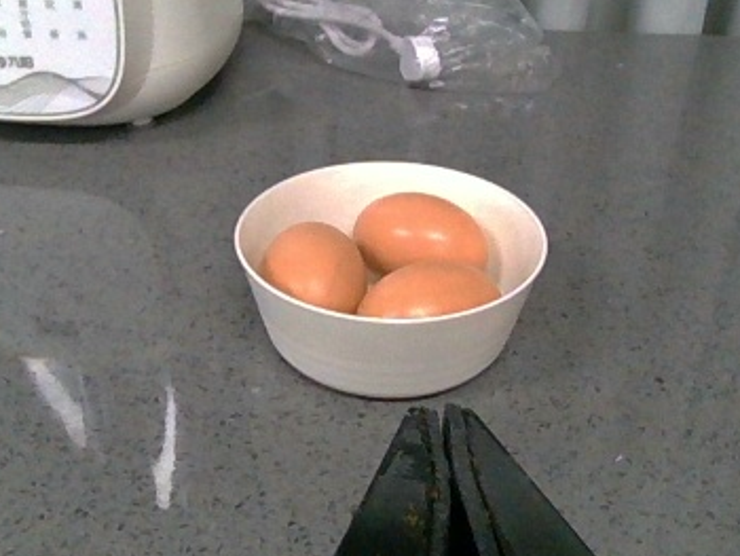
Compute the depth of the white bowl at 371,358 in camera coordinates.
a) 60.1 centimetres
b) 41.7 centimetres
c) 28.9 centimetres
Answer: c
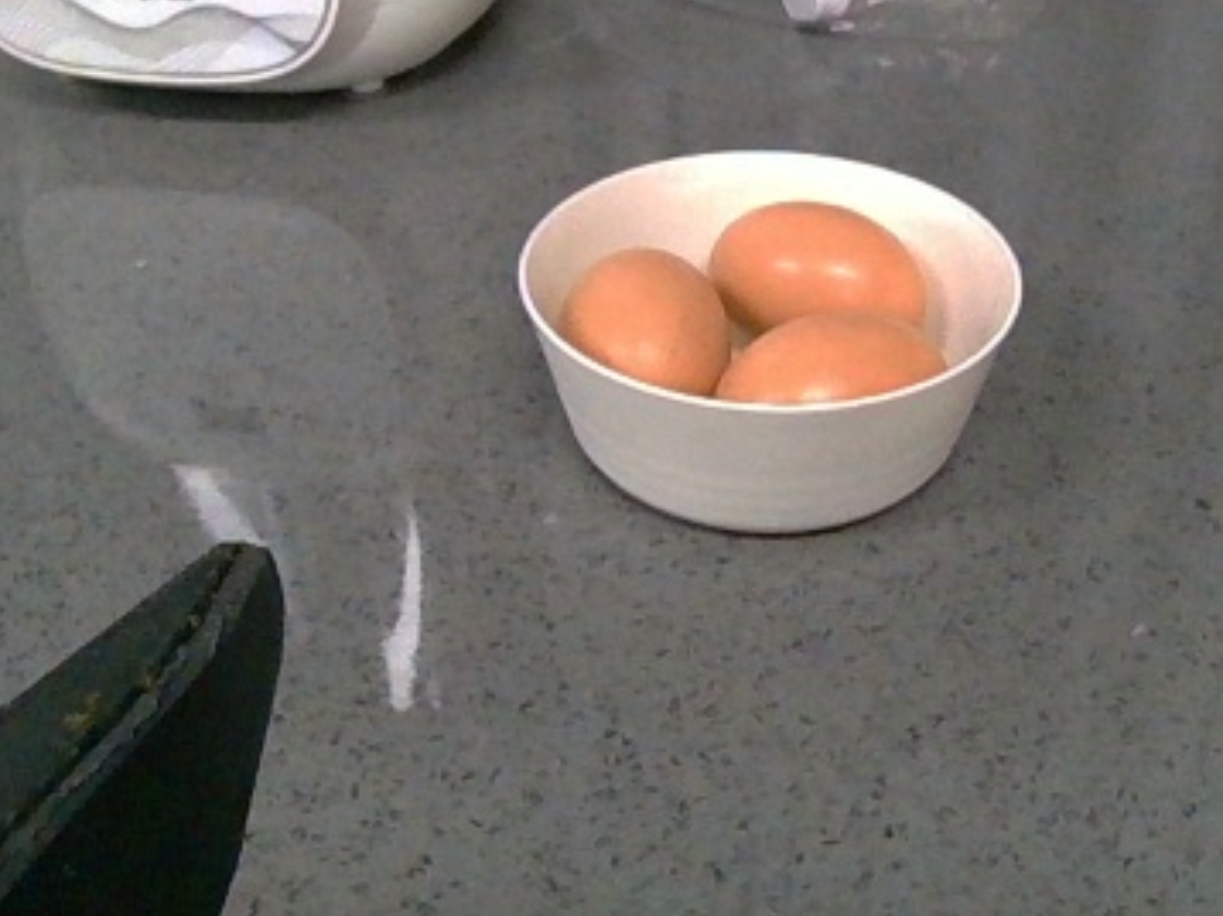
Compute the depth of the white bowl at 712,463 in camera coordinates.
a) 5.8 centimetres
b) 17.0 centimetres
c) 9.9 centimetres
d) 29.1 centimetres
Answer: d
